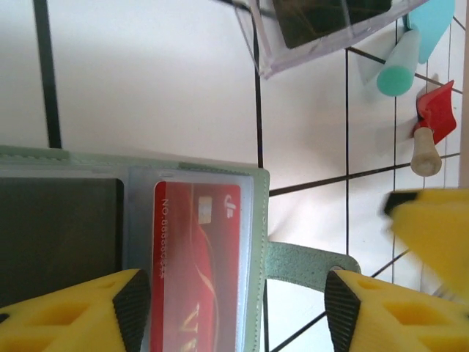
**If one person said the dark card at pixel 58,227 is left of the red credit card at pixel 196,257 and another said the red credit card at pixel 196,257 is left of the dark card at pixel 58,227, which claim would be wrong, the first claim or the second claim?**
the second claim

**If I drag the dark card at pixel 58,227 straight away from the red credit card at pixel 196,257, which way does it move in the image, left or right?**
left

